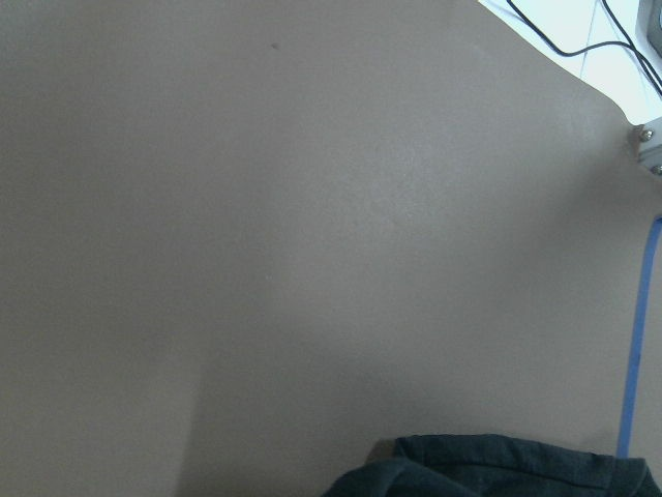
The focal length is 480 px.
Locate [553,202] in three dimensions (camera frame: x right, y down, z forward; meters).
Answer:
(0.139, -0.031, 0.301)

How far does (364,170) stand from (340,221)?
0.104 feet

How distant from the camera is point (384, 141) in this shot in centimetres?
25.6

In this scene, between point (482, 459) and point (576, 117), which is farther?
point (576, 117)

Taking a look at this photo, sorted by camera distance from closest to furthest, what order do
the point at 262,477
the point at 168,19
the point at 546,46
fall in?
the point at 262,477 → the point at 168,19 → the point at 546,46

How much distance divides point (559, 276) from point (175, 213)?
22.3 centimetres

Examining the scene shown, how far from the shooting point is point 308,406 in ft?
0.692

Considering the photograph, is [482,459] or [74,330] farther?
[482,459]

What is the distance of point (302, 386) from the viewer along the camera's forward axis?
0.694 feet

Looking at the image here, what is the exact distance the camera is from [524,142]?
0.300 m

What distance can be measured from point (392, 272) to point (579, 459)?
0.149 m

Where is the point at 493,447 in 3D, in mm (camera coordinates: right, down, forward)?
(82, 99, 242)

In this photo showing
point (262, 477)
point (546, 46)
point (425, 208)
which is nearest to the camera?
point (262, 477)

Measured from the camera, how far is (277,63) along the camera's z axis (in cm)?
23.8

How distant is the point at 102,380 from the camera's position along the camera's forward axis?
0.592ft

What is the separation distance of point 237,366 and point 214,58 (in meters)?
0.141

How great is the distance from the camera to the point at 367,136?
0.827ft

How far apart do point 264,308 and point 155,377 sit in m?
0.052

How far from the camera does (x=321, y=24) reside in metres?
0.254

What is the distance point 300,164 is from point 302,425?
0.393 ft

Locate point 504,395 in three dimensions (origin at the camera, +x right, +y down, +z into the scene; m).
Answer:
(0.092, 0.076, 0.256)

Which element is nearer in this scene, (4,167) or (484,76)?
(4,167)

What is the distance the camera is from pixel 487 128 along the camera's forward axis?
28.9 centimetres
